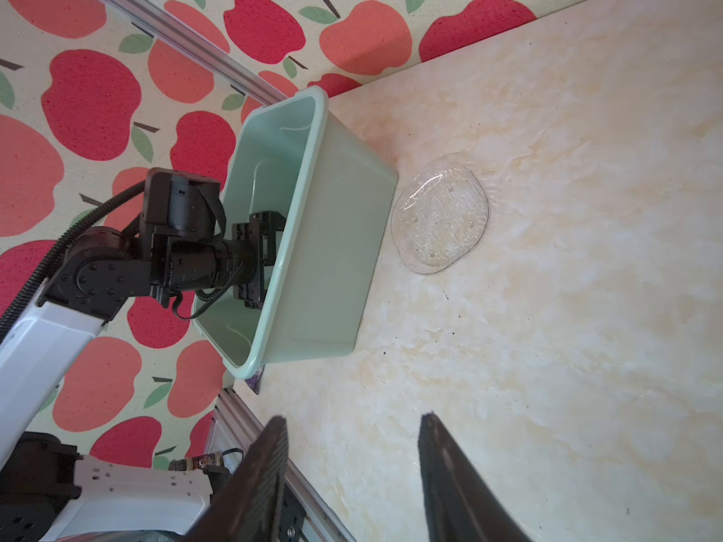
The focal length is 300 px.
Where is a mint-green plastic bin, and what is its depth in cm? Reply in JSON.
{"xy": [306, 170], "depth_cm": 35.9}
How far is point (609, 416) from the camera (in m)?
0.272
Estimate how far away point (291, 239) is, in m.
0.359
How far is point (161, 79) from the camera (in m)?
0.640
